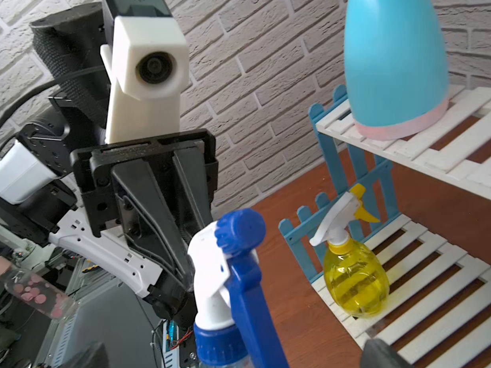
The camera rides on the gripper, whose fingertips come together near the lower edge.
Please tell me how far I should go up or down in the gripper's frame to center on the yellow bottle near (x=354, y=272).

164 mm down

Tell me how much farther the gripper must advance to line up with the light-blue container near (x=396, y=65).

191 mm

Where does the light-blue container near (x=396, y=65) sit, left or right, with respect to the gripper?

right

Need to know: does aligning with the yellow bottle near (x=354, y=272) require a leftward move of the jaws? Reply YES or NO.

NO

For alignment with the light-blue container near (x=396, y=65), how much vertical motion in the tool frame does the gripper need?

85 mm up

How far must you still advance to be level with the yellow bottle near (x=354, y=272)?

240 mm

